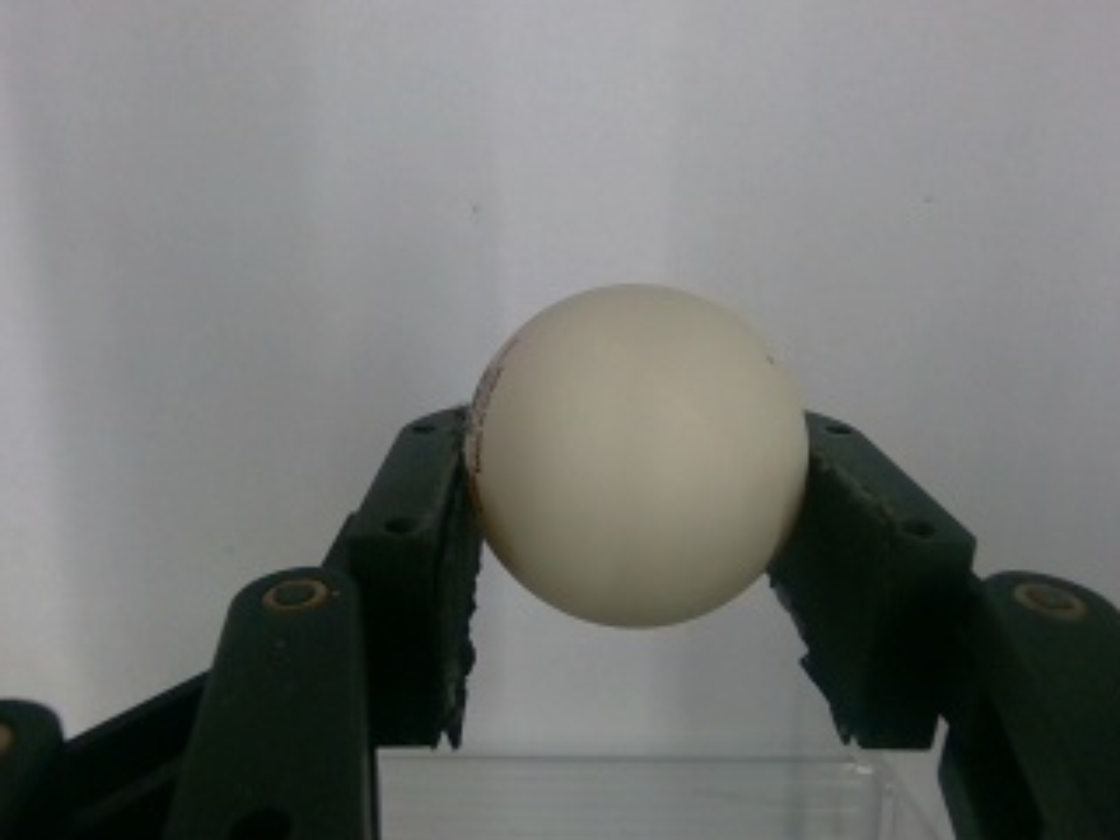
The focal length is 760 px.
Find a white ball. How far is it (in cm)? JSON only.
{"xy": [635, 446], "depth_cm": 7.0}
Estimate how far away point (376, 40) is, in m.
0.205
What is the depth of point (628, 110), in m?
0.208
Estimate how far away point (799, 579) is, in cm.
8.0
